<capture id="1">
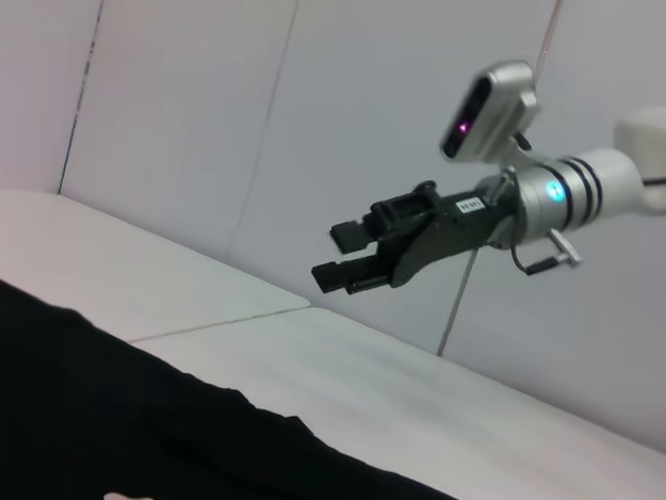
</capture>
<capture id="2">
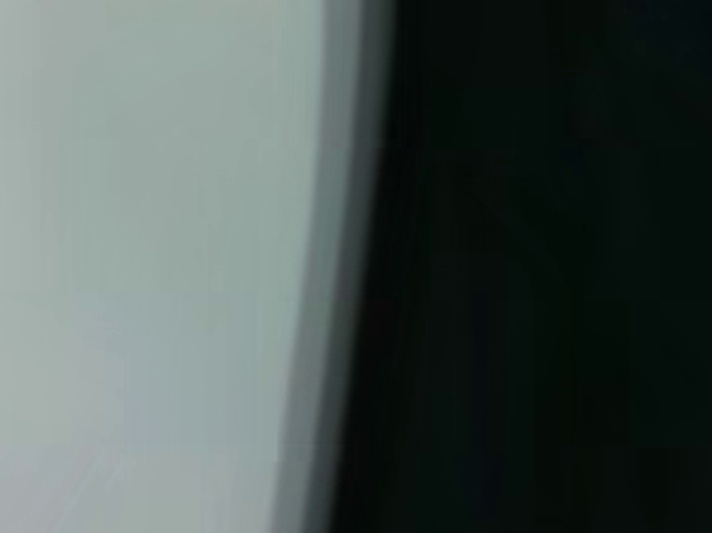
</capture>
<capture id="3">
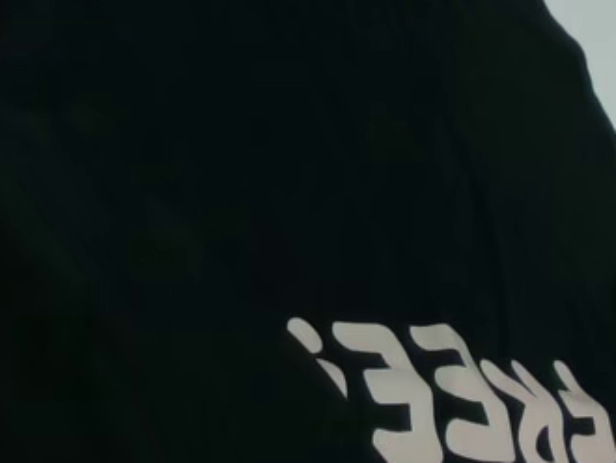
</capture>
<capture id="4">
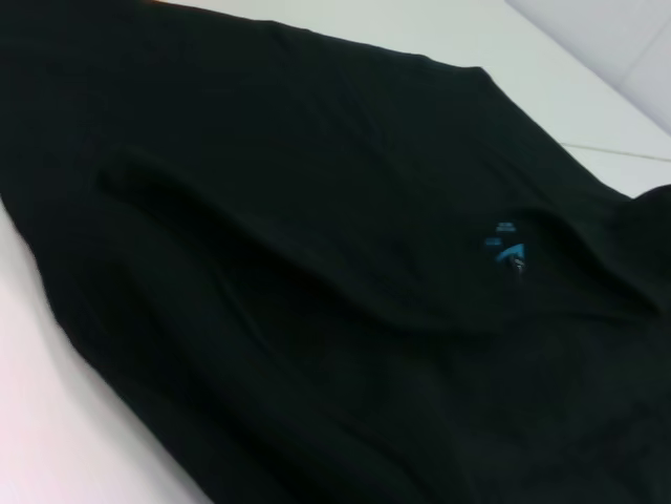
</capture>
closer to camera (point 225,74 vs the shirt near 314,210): the shirt near 314,210
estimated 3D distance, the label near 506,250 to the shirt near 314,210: 13 centimetres
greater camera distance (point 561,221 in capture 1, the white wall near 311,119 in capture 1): the white wall near 311,119 in capture 1
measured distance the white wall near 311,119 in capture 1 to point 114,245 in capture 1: 34 centimetres
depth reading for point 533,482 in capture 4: 26 centimetres
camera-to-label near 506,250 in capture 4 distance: 40 centimetres
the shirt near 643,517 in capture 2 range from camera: 26 centimetres
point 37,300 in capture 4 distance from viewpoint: 22 centimetres
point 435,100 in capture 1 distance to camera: 88 centimetres
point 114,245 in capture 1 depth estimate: 92 centimetres
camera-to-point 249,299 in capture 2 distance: 22 centimetres
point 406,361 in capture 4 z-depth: 28 centimetres
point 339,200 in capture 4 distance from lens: 36 centimetres
